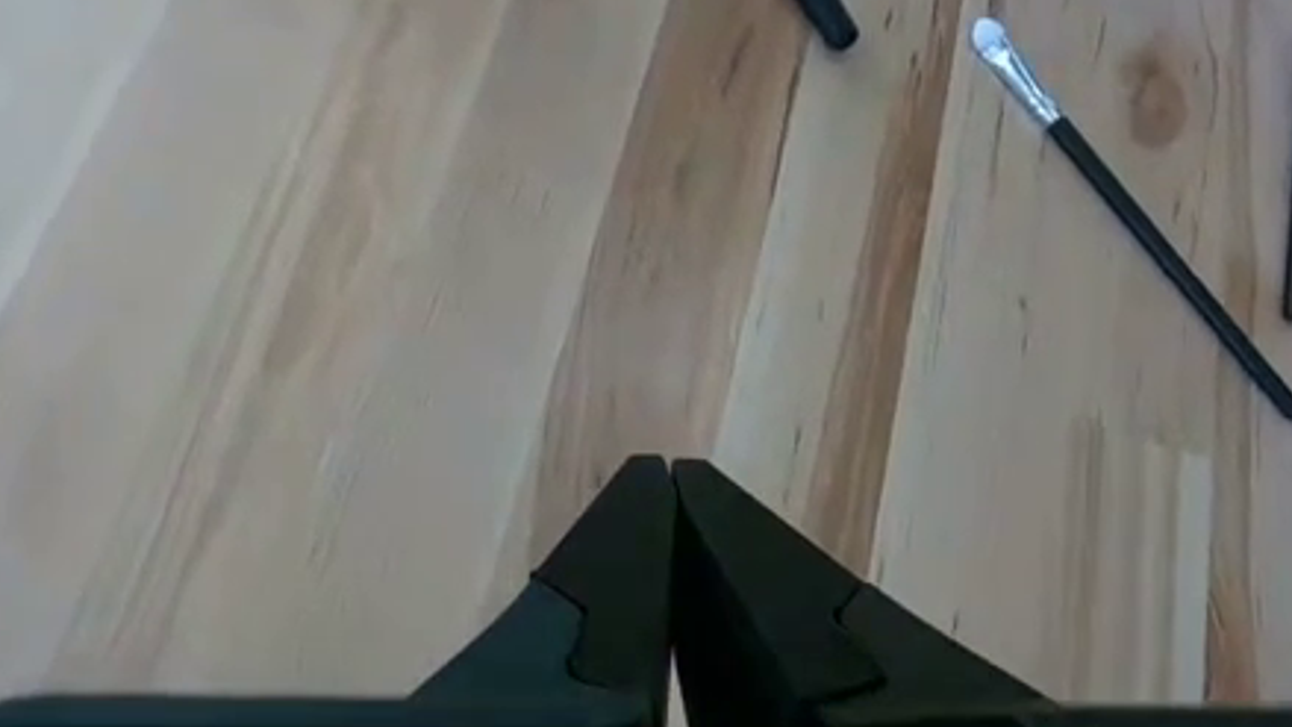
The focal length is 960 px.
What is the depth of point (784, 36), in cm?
28.4
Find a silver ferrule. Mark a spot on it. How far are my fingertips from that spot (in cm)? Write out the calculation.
Where the fingertips would meet: at (684, 510), depth: about 11.0 cm
Silver ferrule: at (996, 54), depth: about 28.8 cm
Forward = object depth - fingertip depth = 28.8 - 11.0 = 17.8 cm
Right of the fingertips: about 11.2 cm
Down from the fingertips: about -10.7 cm
Distance = sqrt(forward^2 + right^2 + down^2) = sqrt(17.8^2 + 11.2^2 + (-10.7)^2) = 23.6 cm
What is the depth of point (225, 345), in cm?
23.6
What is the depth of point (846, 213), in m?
0.266
